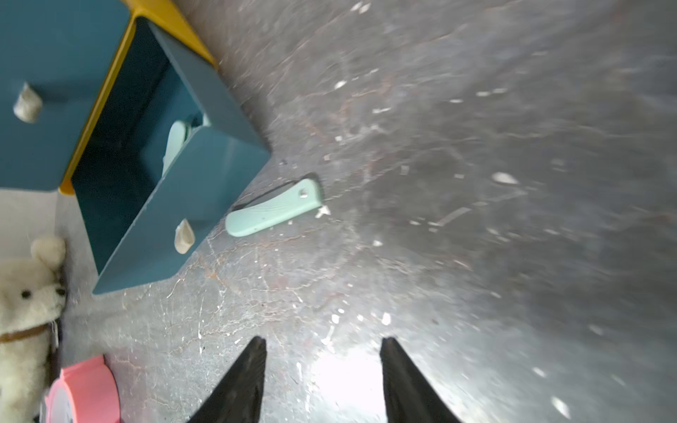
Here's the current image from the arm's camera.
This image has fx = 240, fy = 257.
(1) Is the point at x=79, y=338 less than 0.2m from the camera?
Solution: no
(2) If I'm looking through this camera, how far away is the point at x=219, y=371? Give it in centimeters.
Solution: 22.0cm
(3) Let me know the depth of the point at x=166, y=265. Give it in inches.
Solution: 9.3in
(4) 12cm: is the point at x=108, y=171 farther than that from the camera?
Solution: yes
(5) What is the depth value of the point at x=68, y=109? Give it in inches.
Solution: 7.5in
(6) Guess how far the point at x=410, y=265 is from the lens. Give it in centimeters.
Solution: 14.7cm
